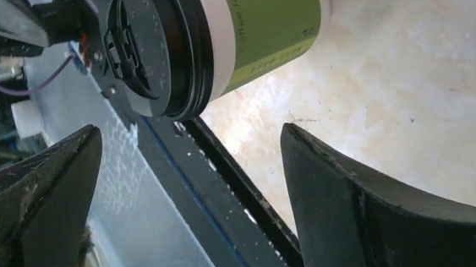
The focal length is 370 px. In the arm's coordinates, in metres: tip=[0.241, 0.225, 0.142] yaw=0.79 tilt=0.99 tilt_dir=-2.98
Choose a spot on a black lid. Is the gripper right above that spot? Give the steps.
Black lid: at (154, 24)
Spot straight below the gripper: (357, 69)
Gap right in the image ≈ -0.030 m
Gap up in the image ≈ 0.039 m
Image right, in the arm's axes = (cos(yaw), sin(yaw)) = (cos(0.79), sin(0.79)) = (0.704, 0.710)
Image up, in the arm's axes = (-sin(yaw), cos(yaw)) = (-0.710, 0.704)
Move = gap right * image right + gap up * image up = -0.030 * (0.704, 0.710) + 0.039 * (-0.710, 0.704) = (-0.049, 0.006) m
Goal = tip + move = (0.241, 0.225) + (-0.049, 0.006) = (0.192, 0.231) m
Length of the move = sqrt((-0.049)^2 + 0.006^2) = 0.049 m
Lined up (within 0.02 m)? 0.049 >= 0.02, so no
